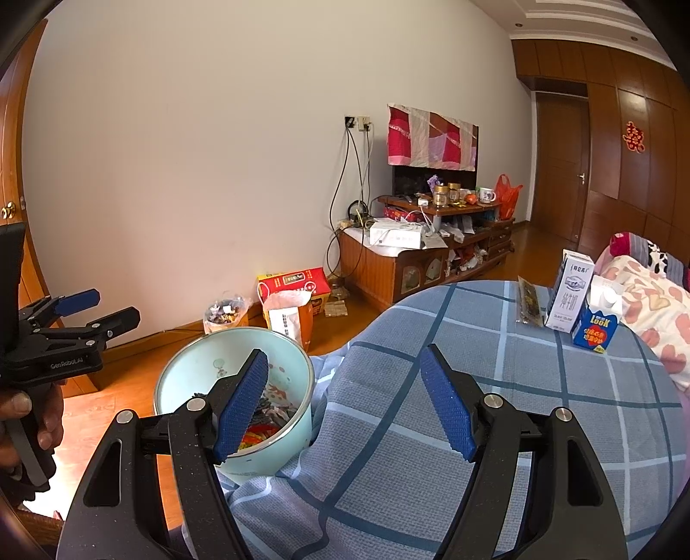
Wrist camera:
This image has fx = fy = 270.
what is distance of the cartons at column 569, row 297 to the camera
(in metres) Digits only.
0.311
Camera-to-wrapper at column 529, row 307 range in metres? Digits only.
0.381
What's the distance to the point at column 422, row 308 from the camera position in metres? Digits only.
0.415
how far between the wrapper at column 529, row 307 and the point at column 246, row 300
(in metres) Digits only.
1.186
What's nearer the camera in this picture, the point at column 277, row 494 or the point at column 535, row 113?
point at column 277, row 494
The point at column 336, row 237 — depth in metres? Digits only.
1.595
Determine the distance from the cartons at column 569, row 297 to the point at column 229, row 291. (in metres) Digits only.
1.446
